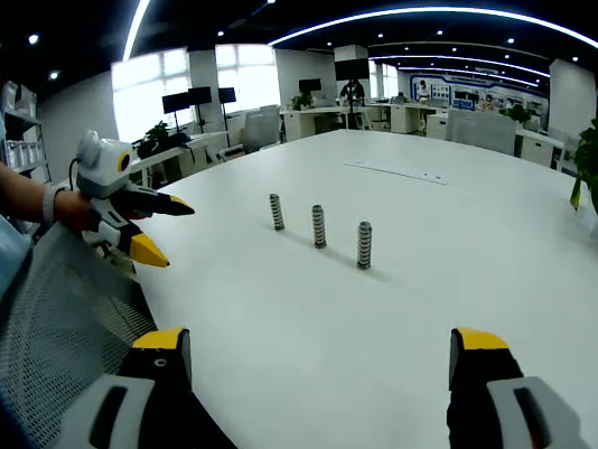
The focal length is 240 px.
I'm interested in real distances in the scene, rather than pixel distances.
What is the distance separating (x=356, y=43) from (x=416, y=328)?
676.2cm

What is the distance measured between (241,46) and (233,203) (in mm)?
5614

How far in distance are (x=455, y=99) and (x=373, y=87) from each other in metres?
2.561

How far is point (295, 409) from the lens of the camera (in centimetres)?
13.9

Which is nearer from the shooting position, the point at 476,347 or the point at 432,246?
the point at 476,347

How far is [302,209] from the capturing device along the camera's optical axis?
42.7 cm

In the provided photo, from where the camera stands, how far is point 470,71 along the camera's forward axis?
4504mm

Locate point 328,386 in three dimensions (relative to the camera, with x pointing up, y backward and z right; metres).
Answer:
(-0.129, -0.154, 0.020)

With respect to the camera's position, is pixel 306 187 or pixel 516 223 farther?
pixel 306 187

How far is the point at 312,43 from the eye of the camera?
15.713 ft

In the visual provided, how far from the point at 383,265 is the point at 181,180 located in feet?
2.359

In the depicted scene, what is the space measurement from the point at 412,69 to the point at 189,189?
26.302 ft

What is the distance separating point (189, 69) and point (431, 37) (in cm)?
544.7

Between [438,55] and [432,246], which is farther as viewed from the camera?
[438,55]

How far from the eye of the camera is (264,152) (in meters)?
0.915

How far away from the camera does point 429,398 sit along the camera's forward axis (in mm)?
123

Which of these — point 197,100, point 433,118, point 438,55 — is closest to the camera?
point 433,118

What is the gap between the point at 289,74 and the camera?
17.037 feet

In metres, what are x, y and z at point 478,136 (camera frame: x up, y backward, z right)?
(0.501, -0.967, 0.997)

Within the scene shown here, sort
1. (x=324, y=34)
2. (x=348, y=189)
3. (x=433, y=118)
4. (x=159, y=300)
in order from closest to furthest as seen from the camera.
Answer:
(x=159, y=300) → (x=348, y=189) → (x=433, y=118) → (x=324, y=34)

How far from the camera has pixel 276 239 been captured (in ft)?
1.163

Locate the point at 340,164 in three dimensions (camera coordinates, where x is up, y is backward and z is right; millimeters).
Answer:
(174, -654, 119)

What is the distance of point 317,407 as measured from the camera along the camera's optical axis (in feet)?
0.457
